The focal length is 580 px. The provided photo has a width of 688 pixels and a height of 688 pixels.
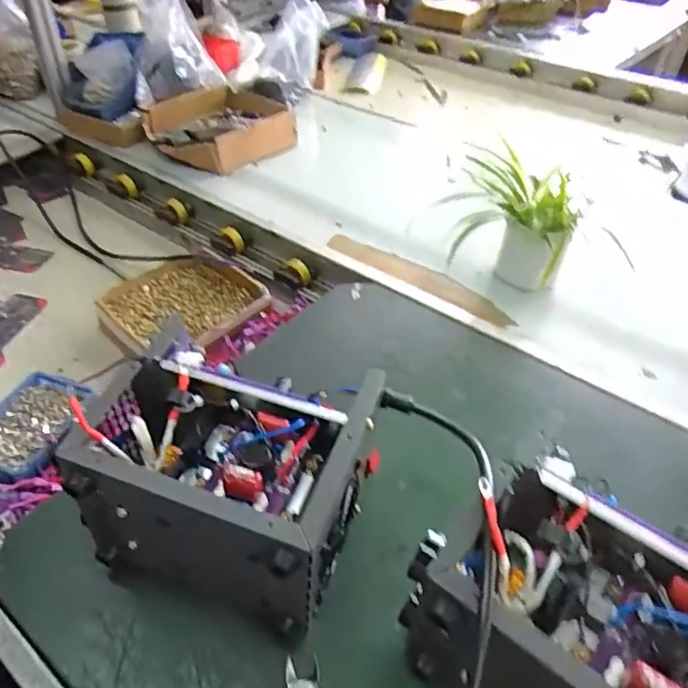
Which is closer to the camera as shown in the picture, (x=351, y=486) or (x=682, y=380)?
(x=351, y=486)

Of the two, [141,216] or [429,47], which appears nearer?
[141,216]

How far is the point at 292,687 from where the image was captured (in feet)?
1.445

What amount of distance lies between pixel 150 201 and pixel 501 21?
4.372 feet

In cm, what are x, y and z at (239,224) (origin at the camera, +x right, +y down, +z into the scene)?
(-18.4, -20.7, 100.7)

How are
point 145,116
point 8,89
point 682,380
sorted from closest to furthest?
point 682,380 < point 145,116 < point 8,89

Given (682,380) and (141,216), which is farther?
(141,216)

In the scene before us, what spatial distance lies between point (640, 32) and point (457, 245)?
59.95 inches

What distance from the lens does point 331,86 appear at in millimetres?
1826

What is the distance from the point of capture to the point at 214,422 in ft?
1.565

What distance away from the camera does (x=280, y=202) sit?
1.038m

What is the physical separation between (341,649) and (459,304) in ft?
1.655

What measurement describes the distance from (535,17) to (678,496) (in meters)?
1.693

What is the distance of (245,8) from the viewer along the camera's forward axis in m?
1.945

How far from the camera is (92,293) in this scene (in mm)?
961

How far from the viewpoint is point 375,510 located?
22.41 inches

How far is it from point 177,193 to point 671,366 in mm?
859

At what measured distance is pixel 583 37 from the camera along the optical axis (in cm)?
178.3

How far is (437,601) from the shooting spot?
36.2 centimetres

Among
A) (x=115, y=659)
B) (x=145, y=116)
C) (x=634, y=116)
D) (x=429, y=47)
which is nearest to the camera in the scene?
(x=115, y=659)

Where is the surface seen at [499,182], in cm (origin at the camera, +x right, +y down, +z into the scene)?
(21.8, -22.8, 84.1)

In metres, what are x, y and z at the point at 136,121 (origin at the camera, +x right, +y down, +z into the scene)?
(-0.444, -0.472, 1.224)

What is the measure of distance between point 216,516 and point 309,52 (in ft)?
4.163
